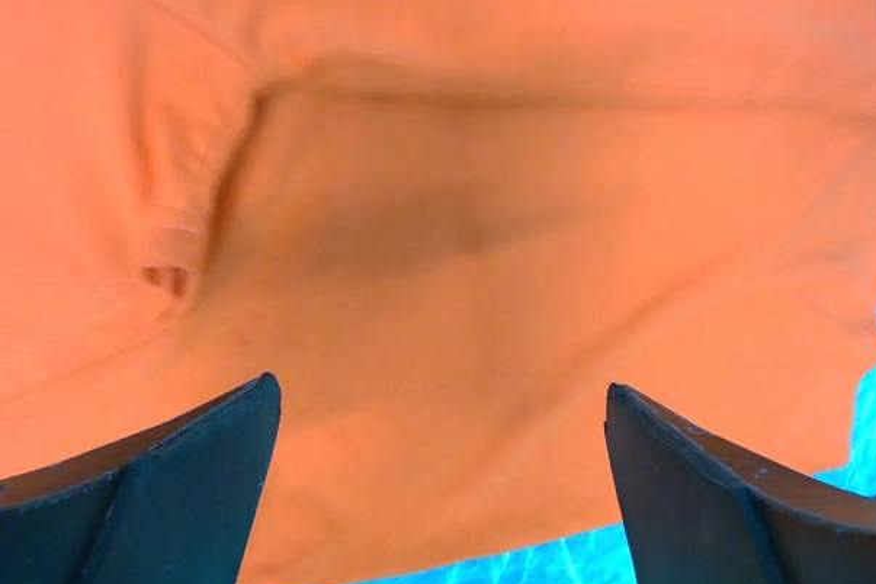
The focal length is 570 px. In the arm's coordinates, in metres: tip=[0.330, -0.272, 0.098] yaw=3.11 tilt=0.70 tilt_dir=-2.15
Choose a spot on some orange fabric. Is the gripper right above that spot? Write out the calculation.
Orange fabric: at (469, 199)
Where the gripper would land: (358, 306)
Gap right in the picture ≈ 0.048 m
Gap up in the picture ≈ 0.042 m
Picture right, in the arm's axes = (cos(yaw), sin(yaw)) = (cos(3.11), sin(3.11)) = (-1.000, 0.032)
Picture up, in the arm's axes = (-sin(yaw), cos(yaw)) = (-0.032, -1.000)
Move = gap right × picture right + gap up × picture up = 0.048 × (-1.000, 0.032) + 0.042 × (-0.032, -1.000) = (-0.049, -0.040) m
New position = tip + move = (0.330, -0.272) + (-0.049, -0.040) = (0.281, -0.312) m
Distance to move = √((-0.049)² + (-0.040)²) = 0.063 m
Lined up (within 0.02 m)? 0.063 ≥ 0.02, so no
